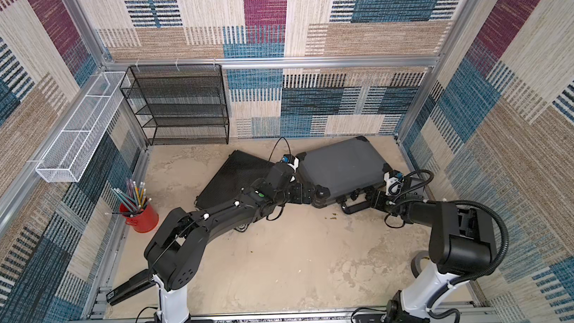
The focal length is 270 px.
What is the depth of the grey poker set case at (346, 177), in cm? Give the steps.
Endpoints: (335, 142), (357, 212)
Physical size ≈ 28.4 cm
Size in pixels = √((357 − 335)² + (212 − 142)²) = 73 px
Depth = focal length × physical size ÷ size in pixels = 270 × 28.4 ÷ 73 = 105.0 cm
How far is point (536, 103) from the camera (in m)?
0.637
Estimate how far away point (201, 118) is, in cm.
117.5
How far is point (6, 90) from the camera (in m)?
0.595
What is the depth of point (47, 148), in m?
0.676
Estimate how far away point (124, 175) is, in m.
1.107
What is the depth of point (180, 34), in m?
0.884
